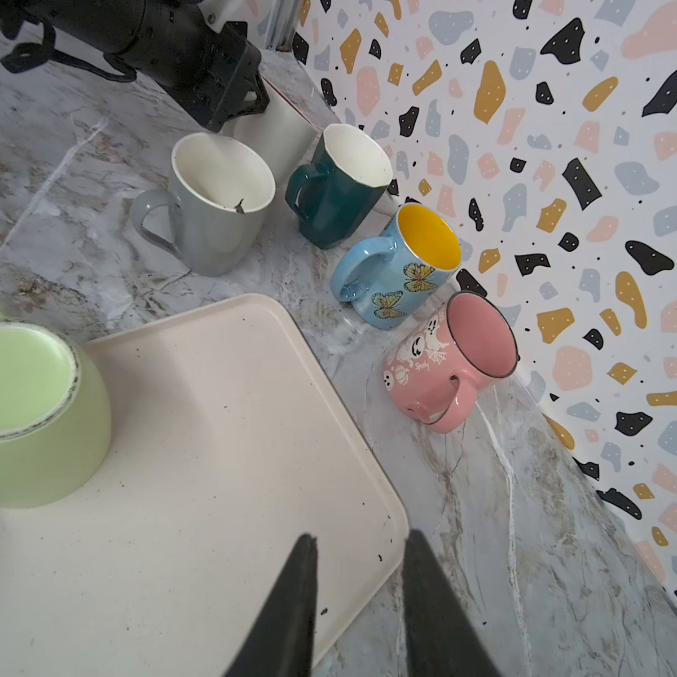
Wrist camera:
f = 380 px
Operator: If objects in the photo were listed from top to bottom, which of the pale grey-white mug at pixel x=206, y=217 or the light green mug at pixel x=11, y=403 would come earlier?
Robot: the pale grey-white mug
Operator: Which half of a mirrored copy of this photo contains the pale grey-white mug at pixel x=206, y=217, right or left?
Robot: right
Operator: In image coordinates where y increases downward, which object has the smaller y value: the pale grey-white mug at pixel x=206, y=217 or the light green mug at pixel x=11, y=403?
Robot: the pale grey-white mug
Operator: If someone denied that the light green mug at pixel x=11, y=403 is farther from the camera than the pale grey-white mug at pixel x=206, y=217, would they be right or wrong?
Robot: right
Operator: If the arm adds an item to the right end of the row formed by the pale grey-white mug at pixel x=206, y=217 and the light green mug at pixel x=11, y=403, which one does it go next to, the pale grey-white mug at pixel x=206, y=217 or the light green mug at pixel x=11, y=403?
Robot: the pale grey-white mug
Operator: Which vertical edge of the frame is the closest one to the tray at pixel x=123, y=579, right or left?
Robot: left
